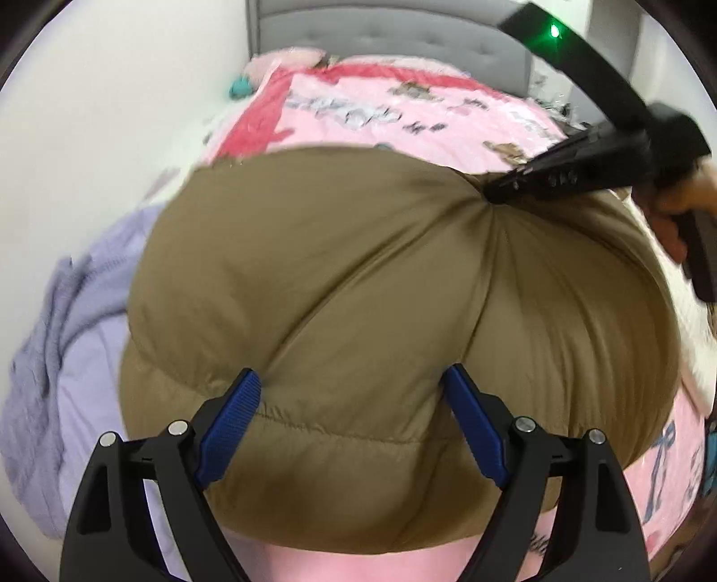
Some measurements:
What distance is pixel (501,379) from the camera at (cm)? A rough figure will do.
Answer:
11 centimetres
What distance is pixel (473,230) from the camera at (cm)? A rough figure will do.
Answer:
16 centimetres
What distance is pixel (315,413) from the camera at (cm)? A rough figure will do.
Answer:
11 centimetres
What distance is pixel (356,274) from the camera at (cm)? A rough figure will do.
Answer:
13 centimetres
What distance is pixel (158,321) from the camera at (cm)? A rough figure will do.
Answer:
13 centimetres
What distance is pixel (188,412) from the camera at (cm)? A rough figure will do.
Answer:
11 centimetres
